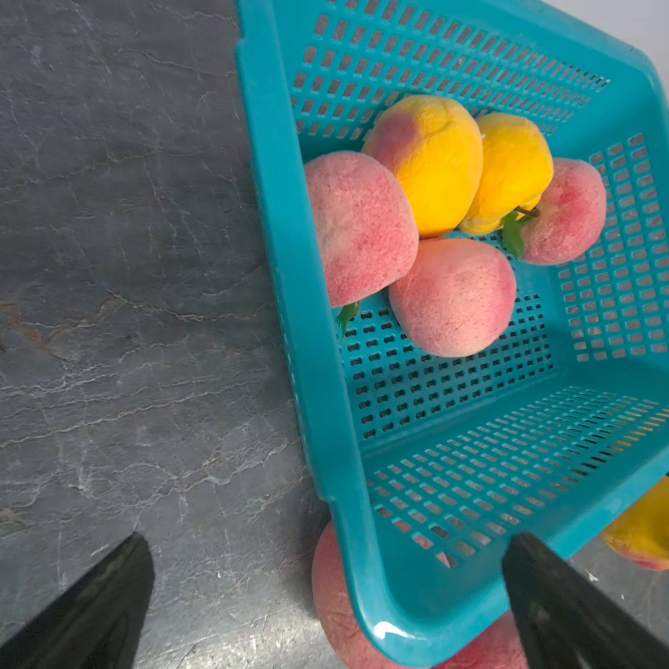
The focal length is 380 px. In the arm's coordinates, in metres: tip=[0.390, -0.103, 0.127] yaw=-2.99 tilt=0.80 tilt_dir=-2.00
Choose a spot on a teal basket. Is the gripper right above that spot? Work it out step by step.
Teal basket: pixel (529, 435)
Where the gripper would land: (215, 476)
Error right in the picture ≈ 0.197 m
Error up in the picture ≈ 0.015 m
Picture right, in the arm's axes = (cos(yaw), sin(yaw)) = (cos(-2.99), sin(-2.99)) = (-0.989, -0.151)
Picture up, in the arm's axes = (-sin(yaw), cos(yaw)) = (0.151, -0.989)
Move = error right · picture right + error up · picture up = 0.197 · (-0.989, -0.151) + 0.015 · (0.151, -0.989) = (-0.193, -0.045) m
Goal = tip + move = (0.390, -0.103) + (-0.193, -0.045) = (0.197, -0.148) m
Length of the move = √((-0.193)² + (-0.045)²) = 0.198 m
Lined up (within 0.02 m)? 0.198 ≥ 0.02, so no
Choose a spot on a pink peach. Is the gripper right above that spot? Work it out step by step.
Pink peach: pixel (362, 212)
Where the gripper would land: (215, 476)
Error right in the picture ≈ 0.039 m
Error up in the picture ≈ 0.112 m
Picture right, in the arm's axes = (cos(yaw), sin(yaw)) = (cos(-2.99), sin(-2.99)) = (-0.989, -0.151)
Picture up, in the arm's axes = (-sin(yaw), cos(yaw)) = (0.151, -0.989)
Move = error right · picture right + error up · picture up = 0.039 · (-0.989, -0.151) + 0.112 · (0.151, -0.989) = (-0.022, -0.117) m
Goal = tip + move = (0.390, -0.103) + (-0.022, -0.117) = (0.368, -0.220) m
Length of the move = √((-0.022)² + (-0.117)²) = 0.119 m
Lined up (within 0.02 m)? 0.119 ≥ 0.02, so no
